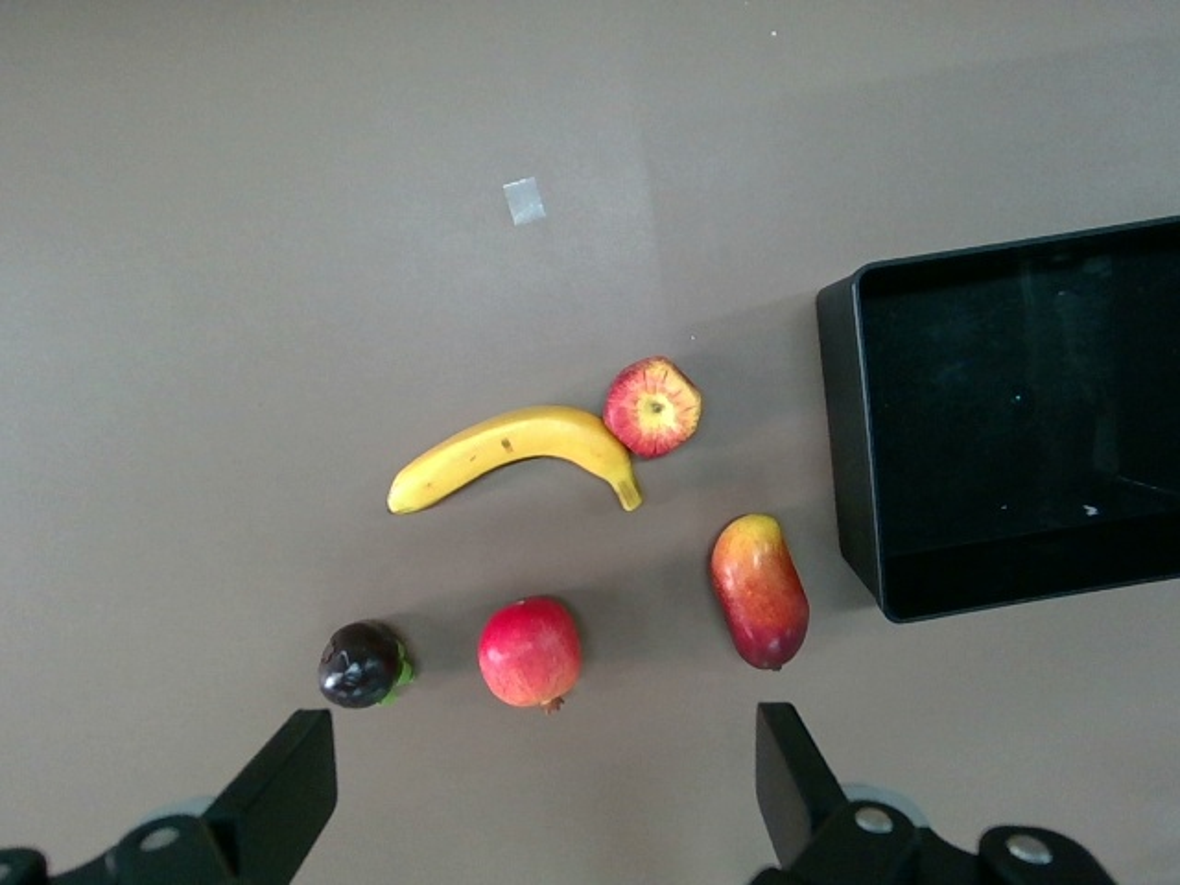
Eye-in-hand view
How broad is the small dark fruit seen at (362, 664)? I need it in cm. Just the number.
6.1
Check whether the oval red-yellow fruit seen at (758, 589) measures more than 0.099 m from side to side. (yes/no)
No.
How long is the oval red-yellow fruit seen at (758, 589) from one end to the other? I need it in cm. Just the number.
11.7
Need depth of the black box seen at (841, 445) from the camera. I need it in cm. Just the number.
53.2
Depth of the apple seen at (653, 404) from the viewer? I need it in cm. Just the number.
49.1
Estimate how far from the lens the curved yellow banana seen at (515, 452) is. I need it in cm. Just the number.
51.9
